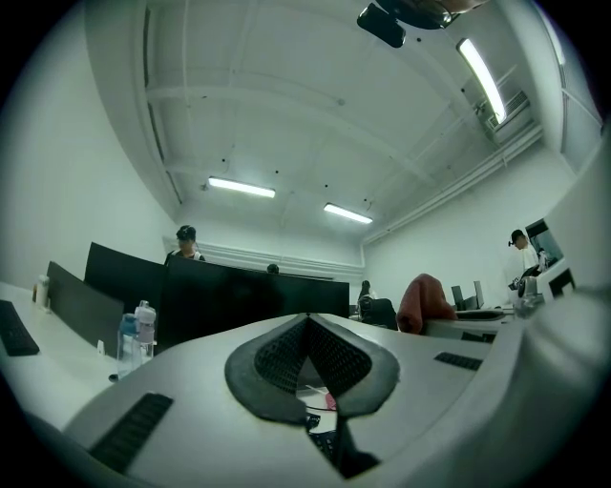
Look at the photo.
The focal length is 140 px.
Q1. In the actual world, pixel (391,284) is how far from pixel (388,250)?
[A] 0.88 metres
[B] 1.71 metres
[C] 0.45 metres
A1. A

Q2. Tell me the distance from the viewpoint to pixel (290,172).
[A] 0.96 metres
[B] 1.60 metres
[C] 0.58 metres
[D] 2.67 metres
A2. D

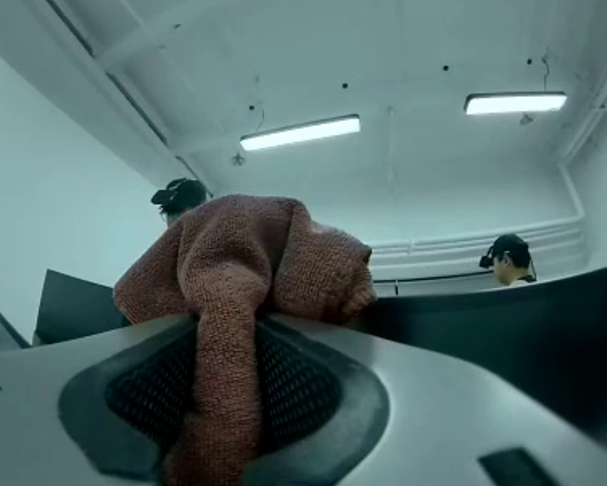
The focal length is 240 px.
Q3. In the actual world, pixel (224,181) is how far from pixel (329,107)?
[A] 1.21 metres
[B] 2.14 metres
A3. B

Q4. Tell me the distance from the viewpoint to pixel (335,58).
[A] 3.24 metres
[B] 1.99 metres
[C] 5.27 metres
A4. B

